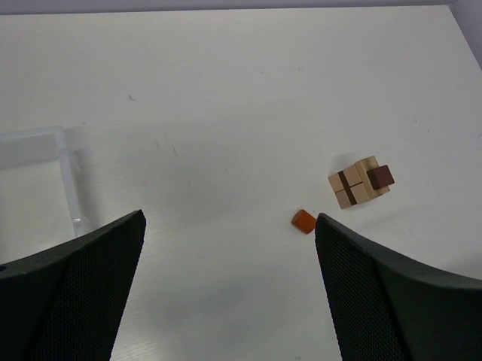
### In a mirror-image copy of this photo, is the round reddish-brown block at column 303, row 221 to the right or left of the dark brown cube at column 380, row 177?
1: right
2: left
1

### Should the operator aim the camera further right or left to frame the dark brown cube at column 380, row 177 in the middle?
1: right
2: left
1

